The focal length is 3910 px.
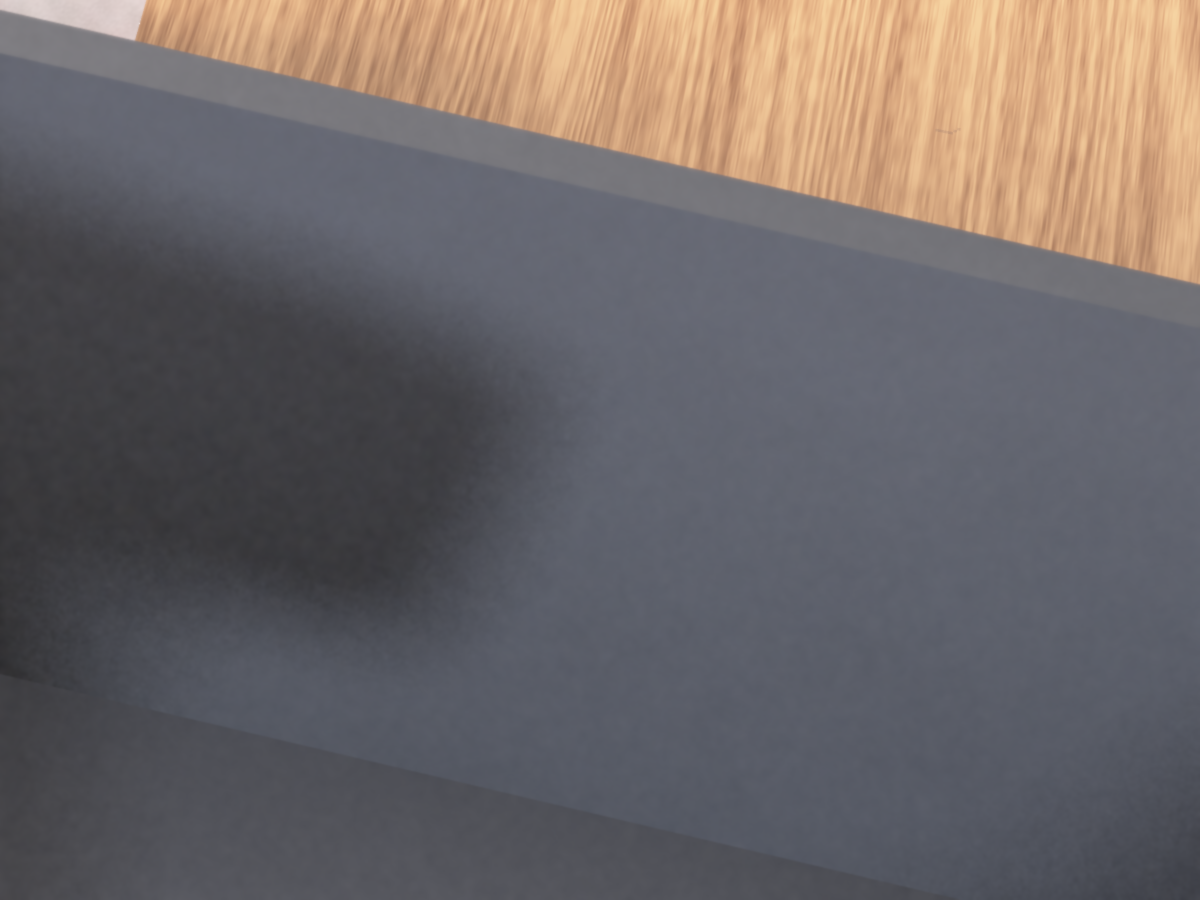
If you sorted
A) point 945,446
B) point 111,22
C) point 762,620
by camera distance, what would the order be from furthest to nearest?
point 111,22
point 762,620
point 945,446

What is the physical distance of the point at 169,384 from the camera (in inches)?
24.93

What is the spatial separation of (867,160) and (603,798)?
17.5 cm

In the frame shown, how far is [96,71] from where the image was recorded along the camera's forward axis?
57.8 cm

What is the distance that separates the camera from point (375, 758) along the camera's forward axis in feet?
2.322

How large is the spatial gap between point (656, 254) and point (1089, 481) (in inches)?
3.08

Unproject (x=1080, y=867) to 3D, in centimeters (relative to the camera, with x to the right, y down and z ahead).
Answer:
(8.5, 7.4, 68.9)

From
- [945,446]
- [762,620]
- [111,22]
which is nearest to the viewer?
[945,446]

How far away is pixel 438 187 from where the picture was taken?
22.92 inches

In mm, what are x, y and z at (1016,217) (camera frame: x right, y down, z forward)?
(86, -48, 809)

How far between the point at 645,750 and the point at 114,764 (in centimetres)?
9.6

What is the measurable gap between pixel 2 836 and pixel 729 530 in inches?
5.89

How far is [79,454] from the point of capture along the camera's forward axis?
653 mm

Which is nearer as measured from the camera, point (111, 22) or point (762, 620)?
point (762, 620)

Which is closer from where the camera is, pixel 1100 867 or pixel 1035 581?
pixel 1035 581

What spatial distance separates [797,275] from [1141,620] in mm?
93

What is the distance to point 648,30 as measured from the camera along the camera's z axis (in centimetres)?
82.9

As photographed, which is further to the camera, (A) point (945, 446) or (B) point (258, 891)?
(B) point (258, 891)

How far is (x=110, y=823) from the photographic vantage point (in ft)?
2.280

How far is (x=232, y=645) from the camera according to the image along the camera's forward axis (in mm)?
689

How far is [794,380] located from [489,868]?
0.455ft

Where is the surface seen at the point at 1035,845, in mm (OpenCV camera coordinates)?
(76, 69, 687)

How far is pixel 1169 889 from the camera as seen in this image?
2.260 feet
